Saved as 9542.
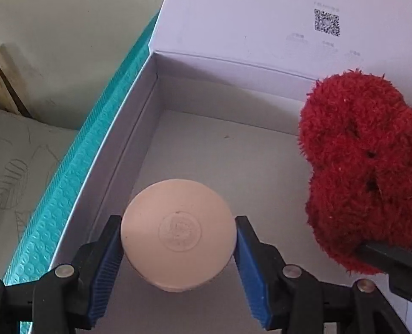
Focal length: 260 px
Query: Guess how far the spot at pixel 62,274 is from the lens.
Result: 6.9 cm
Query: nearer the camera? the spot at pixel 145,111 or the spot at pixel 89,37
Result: The spot at pixel 145,111
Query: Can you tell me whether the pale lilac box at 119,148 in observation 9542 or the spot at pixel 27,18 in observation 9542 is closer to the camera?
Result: The pale lilac box at 119,148 in observation 9542
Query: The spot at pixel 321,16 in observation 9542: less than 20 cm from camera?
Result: Yes
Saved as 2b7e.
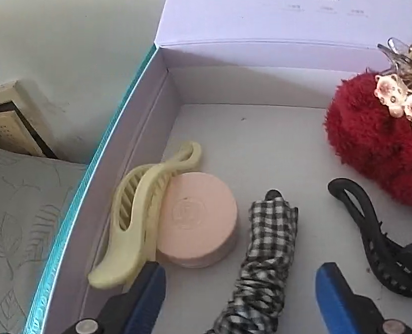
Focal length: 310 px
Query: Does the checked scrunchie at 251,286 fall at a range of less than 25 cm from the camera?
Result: Yes
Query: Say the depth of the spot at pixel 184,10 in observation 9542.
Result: 14.7 cm
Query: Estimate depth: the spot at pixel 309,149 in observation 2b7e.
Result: 19.5 cm
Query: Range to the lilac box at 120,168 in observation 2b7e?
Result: 16.8 cm
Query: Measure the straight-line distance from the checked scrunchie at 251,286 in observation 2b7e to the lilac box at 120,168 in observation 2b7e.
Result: 9.2 cm
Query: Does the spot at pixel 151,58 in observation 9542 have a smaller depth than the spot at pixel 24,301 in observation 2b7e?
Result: Yes
